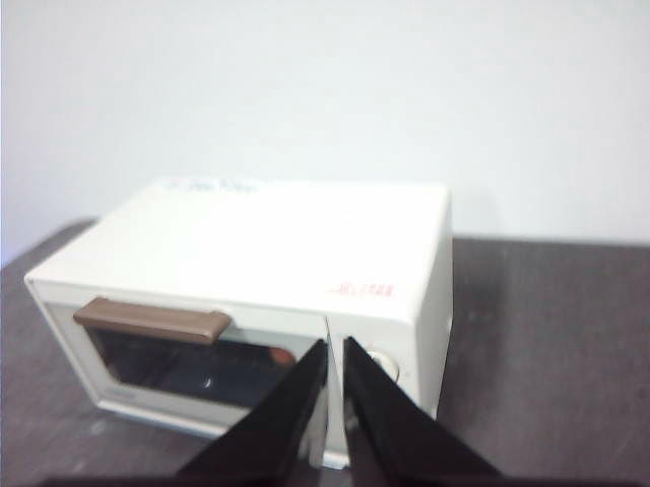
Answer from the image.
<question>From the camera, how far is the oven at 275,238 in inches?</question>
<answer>It's roughly 16.2 inches from the lens.</answer>
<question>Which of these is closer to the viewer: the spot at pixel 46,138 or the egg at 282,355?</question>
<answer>The egg at 282,355 is nearer the lens.</answer>
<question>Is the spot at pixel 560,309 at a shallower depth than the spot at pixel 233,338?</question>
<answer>nope</answer>
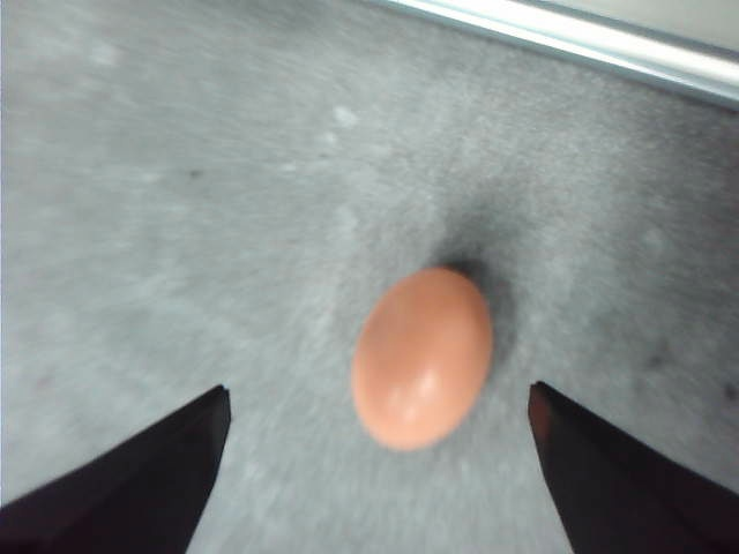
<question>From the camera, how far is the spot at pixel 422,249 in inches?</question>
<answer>It's roughly 7.8 inches from the lens.</answer>
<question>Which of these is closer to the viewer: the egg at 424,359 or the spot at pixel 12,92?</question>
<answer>The egg at 424,359 is nearer the lens.</answer>
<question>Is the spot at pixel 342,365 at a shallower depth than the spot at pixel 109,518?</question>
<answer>nope</answer>
